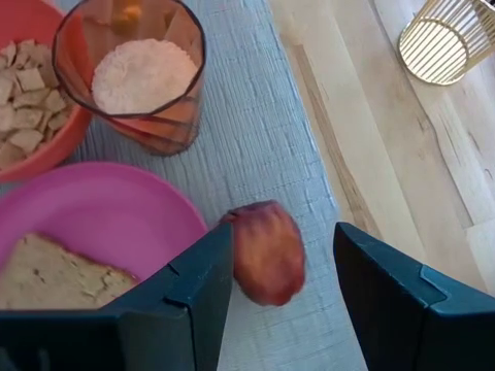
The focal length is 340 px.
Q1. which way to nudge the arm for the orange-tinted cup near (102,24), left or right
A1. Should be left.

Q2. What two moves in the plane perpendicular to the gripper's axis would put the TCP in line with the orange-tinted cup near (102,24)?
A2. Shift 4.3 in left and 3.1 in up.

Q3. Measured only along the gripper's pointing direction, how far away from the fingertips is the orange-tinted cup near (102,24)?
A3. Still 5.4 in.

